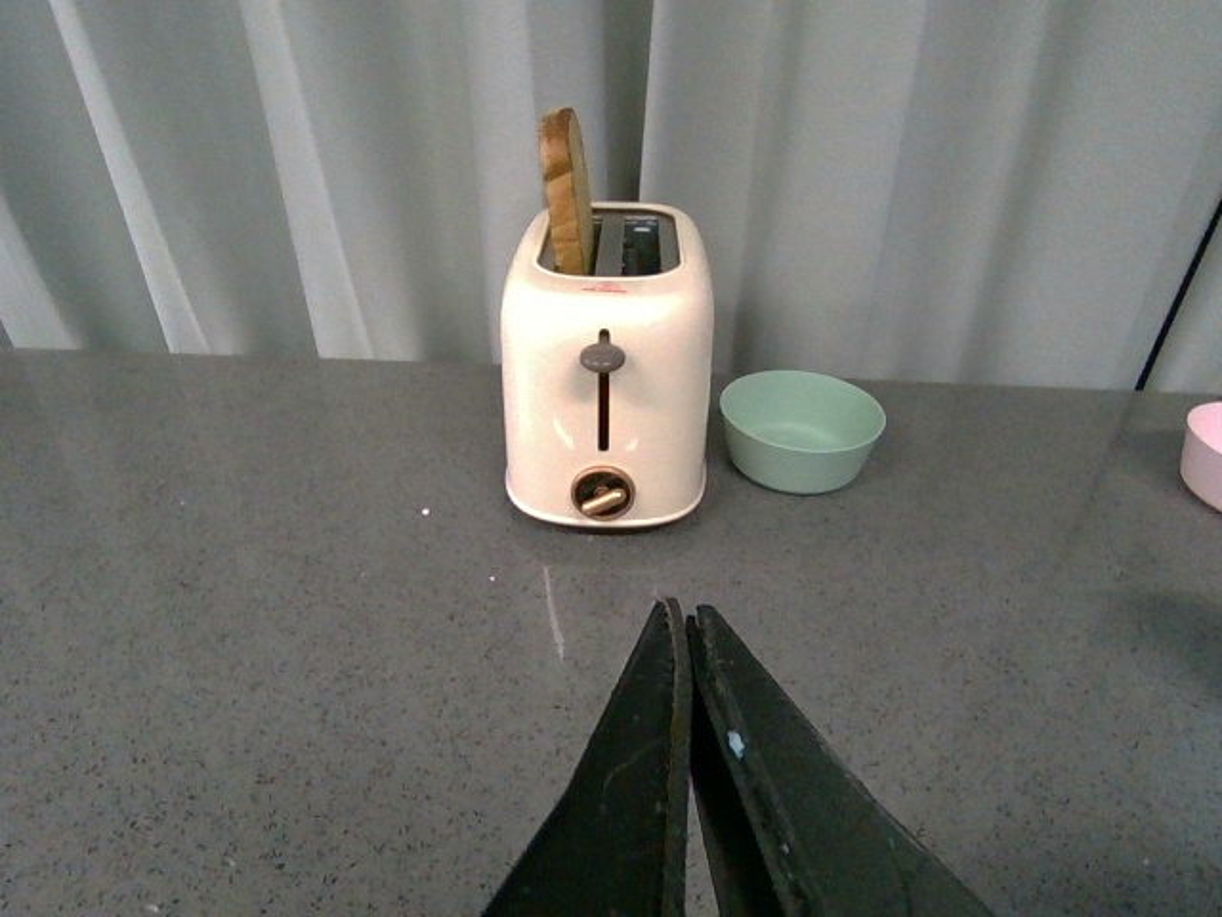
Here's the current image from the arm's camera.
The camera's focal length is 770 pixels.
Camera depth of the sage-green bowl at pixel 804,430 relative to the toaster: farther.
Going from the toaster at pixel 608,348 to the brown slice at pixel 562,151 in camera left/right, up/down and forward/back terms: 1.1 in left, 4.8 in up and 1.6 in forward.
Moving the brown slice over to the sage-green bowl at pixel 804,430 requires a horizontal shift in the frame to the right.
In image terms, the vertical direction the sage-green bowl at pixel 804,430 must move to reach the brown slice is up.
